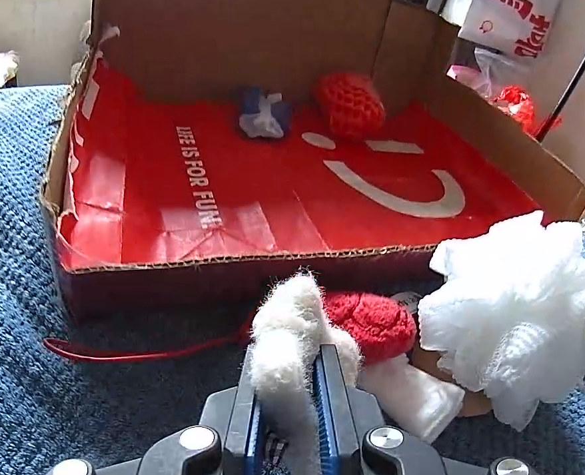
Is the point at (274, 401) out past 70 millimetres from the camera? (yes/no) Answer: Yes
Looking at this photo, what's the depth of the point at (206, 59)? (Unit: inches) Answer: 13.9 inches
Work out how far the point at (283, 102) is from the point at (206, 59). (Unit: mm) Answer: 83 millimetres
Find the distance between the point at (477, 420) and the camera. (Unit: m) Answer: 0.170 metres
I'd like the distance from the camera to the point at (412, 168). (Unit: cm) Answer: 36.8 centimetres
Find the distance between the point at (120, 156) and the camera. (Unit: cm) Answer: 24.6 centimetres
